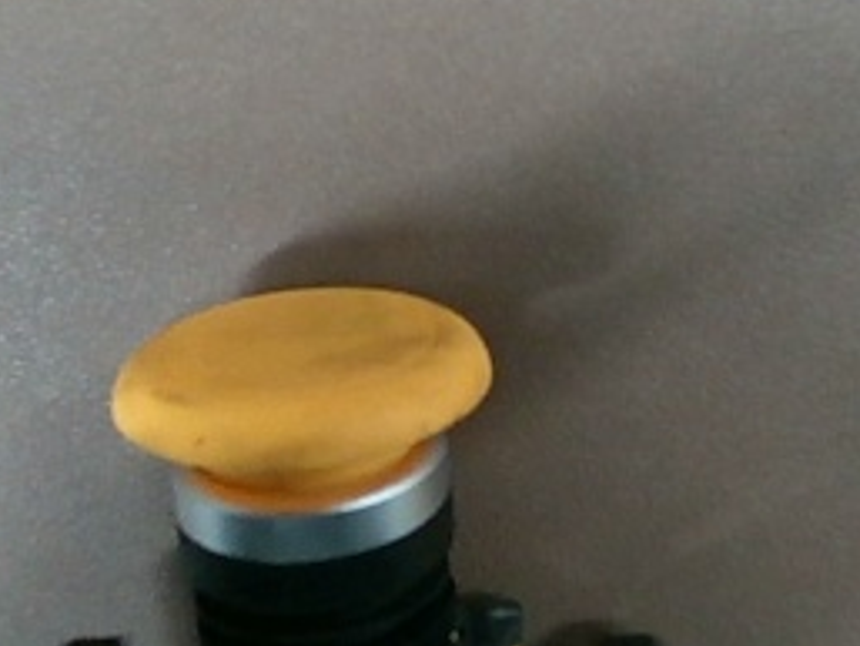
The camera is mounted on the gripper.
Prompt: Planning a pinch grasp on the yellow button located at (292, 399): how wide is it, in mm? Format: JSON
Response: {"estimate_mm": 37}

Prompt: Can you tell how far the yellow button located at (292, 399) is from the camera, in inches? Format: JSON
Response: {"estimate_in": 5.1}

